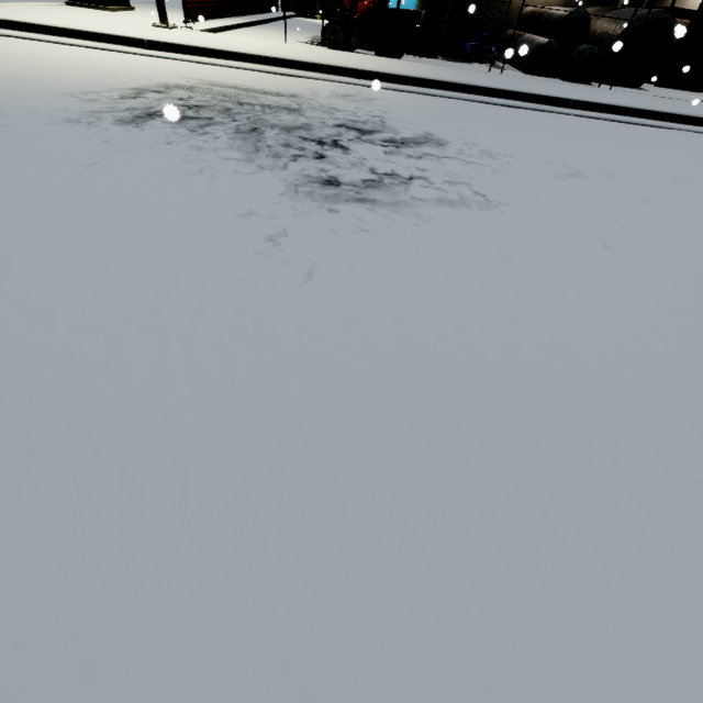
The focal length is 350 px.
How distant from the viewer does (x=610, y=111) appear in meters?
8.34

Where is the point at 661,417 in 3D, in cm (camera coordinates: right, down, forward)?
(173, 37, 196)

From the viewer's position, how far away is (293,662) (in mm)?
1098

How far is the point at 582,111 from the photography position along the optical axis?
27.1 feet

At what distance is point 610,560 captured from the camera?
139 cm

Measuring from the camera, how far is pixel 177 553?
4.19ft

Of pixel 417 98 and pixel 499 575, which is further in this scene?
pixel 417 98

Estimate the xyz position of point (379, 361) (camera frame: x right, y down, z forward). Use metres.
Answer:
(0.16, 0.06, 2.03)

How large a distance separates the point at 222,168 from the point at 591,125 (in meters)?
8.08

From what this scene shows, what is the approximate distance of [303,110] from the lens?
5980 millimetres

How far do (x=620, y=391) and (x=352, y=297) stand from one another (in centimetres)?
172

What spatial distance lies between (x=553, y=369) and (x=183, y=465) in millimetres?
2071

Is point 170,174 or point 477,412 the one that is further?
point 170,174

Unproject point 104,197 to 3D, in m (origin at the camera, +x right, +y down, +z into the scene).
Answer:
(-2.17, -1.36, 3.09)

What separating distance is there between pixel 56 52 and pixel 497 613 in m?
11.5

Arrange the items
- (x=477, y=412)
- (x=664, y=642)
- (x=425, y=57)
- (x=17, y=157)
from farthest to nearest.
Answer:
(x=425, y=57) > (x=17, y=157) > (x=477, y=412) > (x=664, y=642)

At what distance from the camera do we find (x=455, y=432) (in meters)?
1.74

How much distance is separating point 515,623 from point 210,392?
1.57 m

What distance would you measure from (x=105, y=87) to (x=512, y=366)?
752 cm

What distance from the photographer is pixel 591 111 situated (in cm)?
837

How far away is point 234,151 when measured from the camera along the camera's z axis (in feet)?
13.8

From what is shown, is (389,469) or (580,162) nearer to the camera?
(389,469)

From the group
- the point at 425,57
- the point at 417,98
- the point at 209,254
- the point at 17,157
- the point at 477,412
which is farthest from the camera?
the point at 425,57
